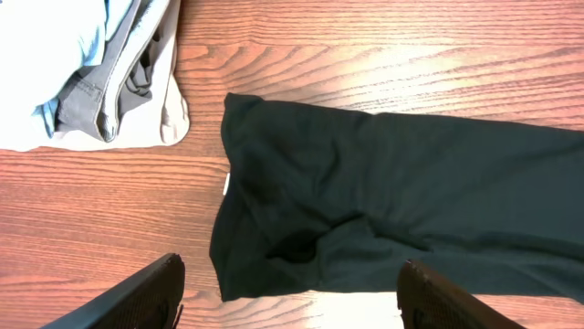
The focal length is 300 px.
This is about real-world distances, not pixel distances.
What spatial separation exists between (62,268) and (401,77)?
467 mm

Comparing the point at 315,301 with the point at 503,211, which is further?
the point at 315,301

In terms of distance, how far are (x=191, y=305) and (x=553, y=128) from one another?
17.40 inches

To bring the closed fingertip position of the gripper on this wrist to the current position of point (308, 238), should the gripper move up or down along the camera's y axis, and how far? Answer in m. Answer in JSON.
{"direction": "down", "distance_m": 0.047}

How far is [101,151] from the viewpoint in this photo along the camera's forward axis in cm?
35.0

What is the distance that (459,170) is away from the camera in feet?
0.986

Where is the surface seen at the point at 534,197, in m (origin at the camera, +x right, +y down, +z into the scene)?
(0.244, 0.033, 0.296)

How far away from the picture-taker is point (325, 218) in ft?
1.052

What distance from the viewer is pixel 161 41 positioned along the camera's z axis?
29.8cm

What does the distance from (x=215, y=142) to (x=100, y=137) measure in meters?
0.112

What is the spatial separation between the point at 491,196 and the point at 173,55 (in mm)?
358

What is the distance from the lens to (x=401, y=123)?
30.7 cm

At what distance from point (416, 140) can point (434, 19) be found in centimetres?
12.2

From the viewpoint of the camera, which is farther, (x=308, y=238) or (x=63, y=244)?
(x=63, y=244)

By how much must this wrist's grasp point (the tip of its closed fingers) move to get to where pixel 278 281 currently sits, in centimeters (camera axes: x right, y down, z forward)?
(-1.5, 9.7, 23.8)

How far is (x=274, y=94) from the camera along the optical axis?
322 mm

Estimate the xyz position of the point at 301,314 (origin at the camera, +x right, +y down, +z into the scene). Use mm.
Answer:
(10, 174, 344)

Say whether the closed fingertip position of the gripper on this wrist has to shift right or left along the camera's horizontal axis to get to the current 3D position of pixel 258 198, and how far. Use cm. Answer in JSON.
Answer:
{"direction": "left", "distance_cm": 3.6}

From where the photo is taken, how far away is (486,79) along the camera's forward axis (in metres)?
0.297

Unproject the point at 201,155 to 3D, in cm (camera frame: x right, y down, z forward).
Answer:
(-10.5, -1.1, 33.8)

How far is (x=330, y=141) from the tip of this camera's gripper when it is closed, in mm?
227

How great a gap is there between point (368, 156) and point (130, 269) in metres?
0.314

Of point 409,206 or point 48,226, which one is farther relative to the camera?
point 48,226

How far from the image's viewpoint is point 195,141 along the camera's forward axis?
1.104ft

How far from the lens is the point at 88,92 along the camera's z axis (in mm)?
272
